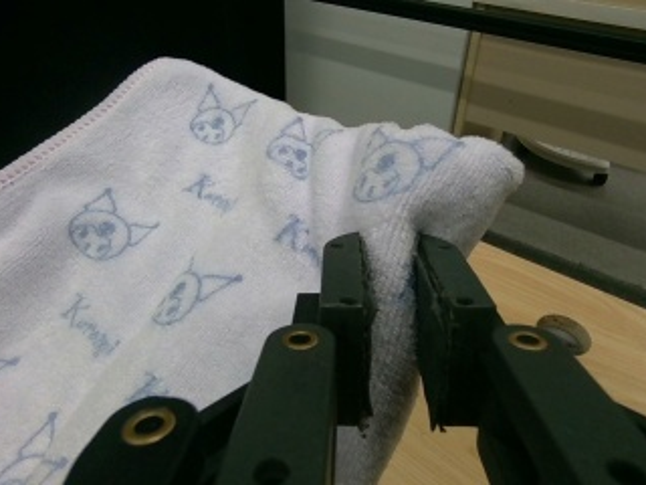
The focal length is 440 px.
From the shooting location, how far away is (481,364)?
0.235 feet

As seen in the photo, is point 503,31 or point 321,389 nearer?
point 321,389

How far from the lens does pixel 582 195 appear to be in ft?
5.334

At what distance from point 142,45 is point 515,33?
36.54 inches

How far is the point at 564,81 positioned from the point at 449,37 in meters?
0.356

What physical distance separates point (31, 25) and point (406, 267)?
1.118 metres

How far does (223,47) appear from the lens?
1.290 meters

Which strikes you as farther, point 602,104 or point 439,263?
point 602,104

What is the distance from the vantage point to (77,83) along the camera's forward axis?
1043 millimetres

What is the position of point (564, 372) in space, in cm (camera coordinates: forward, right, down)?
(5.9, 3.4, 1.8)

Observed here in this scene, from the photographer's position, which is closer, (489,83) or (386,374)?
(386,374)

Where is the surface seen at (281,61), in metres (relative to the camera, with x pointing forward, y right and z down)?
(1.477, -0.136, -0.606)

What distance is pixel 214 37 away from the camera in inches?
49.38

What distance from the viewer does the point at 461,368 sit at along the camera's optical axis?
2.90 inches

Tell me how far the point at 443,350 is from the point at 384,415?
0.024 meters

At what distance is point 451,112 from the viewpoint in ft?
4.618

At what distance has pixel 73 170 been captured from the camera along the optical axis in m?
0.158
